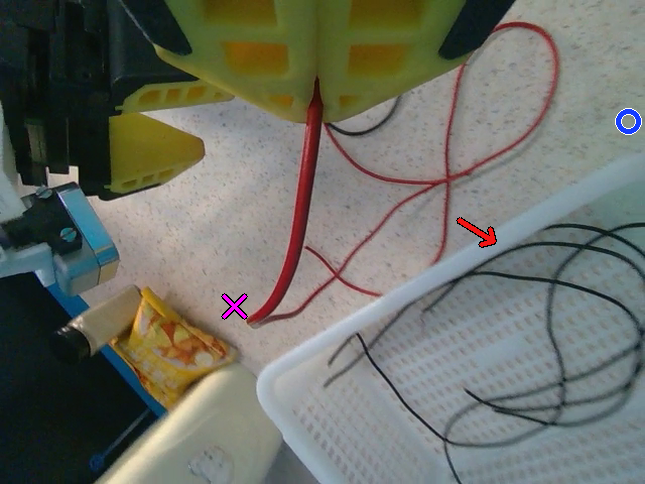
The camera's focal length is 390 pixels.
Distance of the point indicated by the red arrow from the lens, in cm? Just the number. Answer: 23.4
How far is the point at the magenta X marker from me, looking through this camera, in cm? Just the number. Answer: 45.1
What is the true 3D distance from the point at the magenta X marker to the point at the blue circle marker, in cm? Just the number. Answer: 39.8
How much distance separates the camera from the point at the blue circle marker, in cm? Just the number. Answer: 27.8
